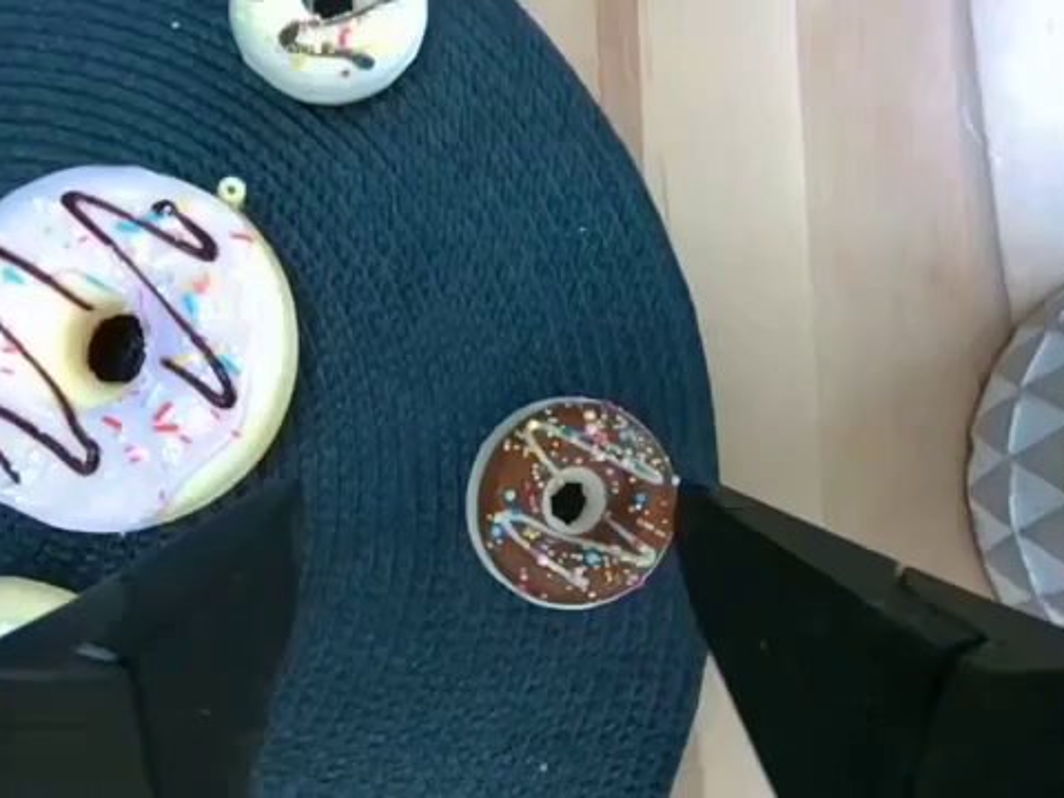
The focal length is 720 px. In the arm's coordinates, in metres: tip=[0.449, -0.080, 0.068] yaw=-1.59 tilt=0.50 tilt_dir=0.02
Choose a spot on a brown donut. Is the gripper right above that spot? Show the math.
Brown donut: pixel (570, 497)
Spot straight below the gripper: (487, 511)
Gap right in the image ≈ 0.019 m
Gap up in the image ≈ 0.003 m
Image right, in the arm's axes = (cos(yaw), sin(yaw)) = (cos(-1.59), sin(-1.59)) = (-0.019, -1.000)
Image up, in the arm's axes = (-sin(yaw), cos(yaw)) = (1.000, -0.019)
Move = gap right × image right + gap up × image up = 0.019 × (-0.019, -1.000) + 0.003 × (1.000, -0.019) = (0.003, -0.019) m
Goal = tip + move = (0.449, -0.080) + (0.003, -0.019) = (0.452, -0.099) m
Length of the move = √(0.003² + (-0.019)²) = 0.019 m
Lined up (within 0.02 m)? 0.019 < 0.02, so yes
